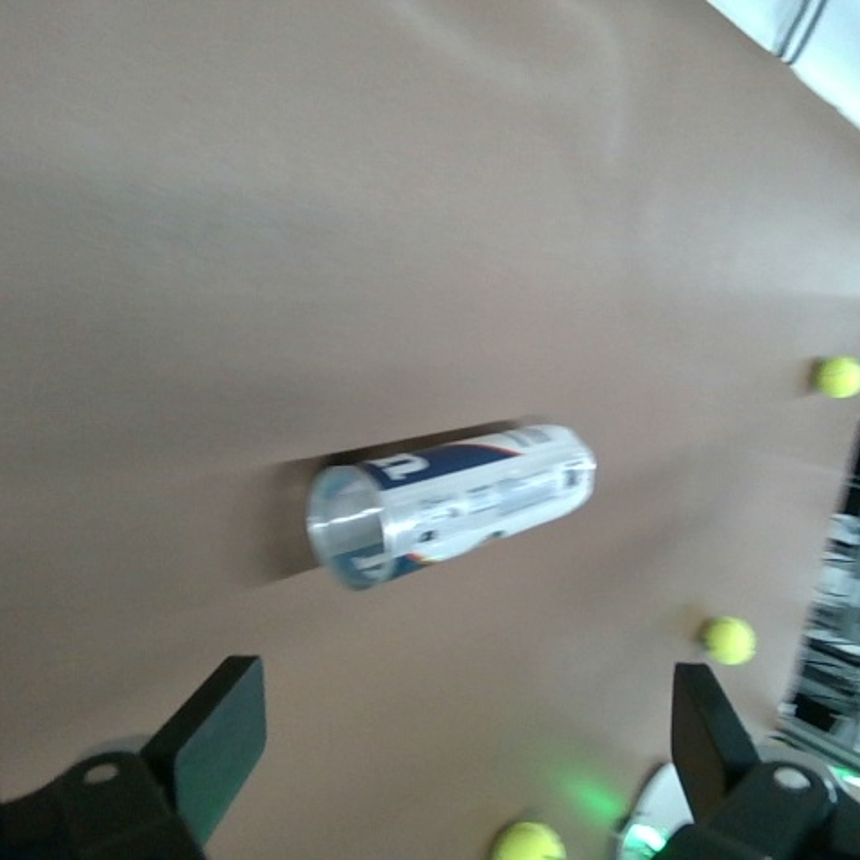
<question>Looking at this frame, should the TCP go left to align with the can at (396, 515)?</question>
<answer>yes</answer>
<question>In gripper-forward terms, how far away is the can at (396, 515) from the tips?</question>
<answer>about 0.231 metres</answer>
